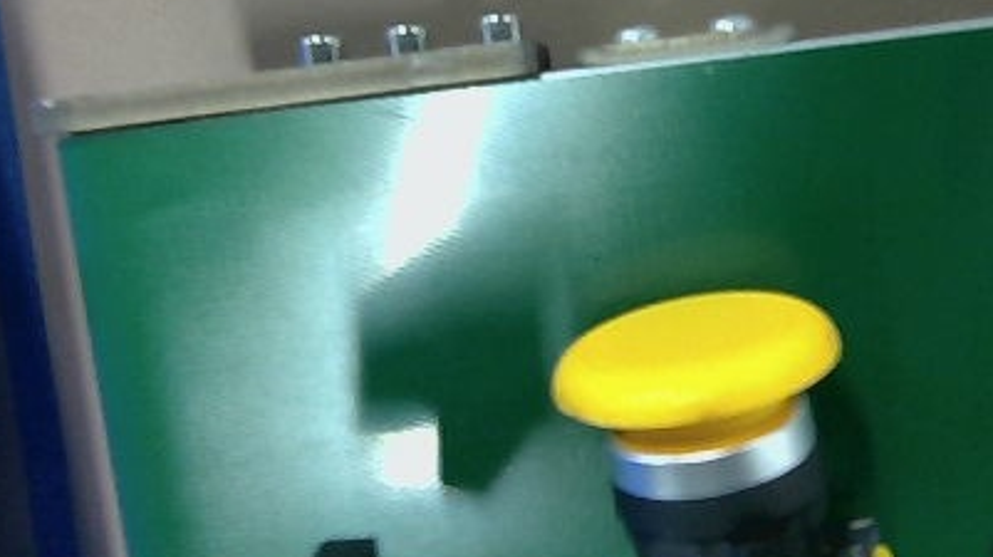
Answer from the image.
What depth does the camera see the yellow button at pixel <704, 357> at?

16.3 cm

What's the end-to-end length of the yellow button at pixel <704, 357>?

4.3 cm

